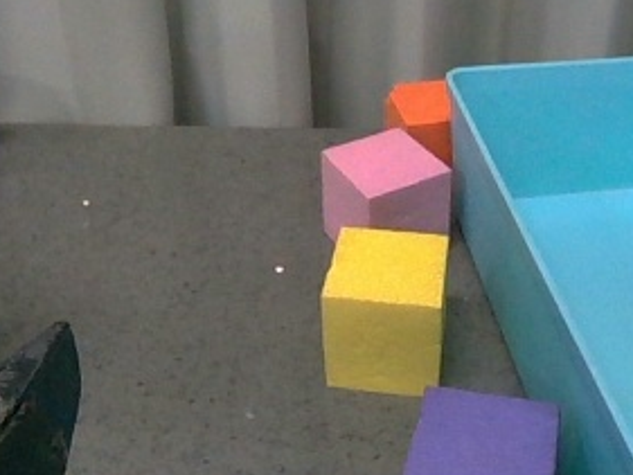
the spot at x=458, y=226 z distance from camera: 59.2 cm.
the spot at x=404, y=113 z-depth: 60.0 cm.
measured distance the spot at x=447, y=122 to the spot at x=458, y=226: 6.9 cm.
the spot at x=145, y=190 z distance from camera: 64.5 cm.
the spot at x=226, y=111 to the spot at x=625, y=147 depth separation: 12.2 cm.
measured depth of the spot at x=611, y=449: 33.8 cm.
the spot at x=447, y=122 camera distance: 58.7 cm.
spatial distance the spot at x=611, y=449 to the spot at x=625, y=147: 31.9 cm.
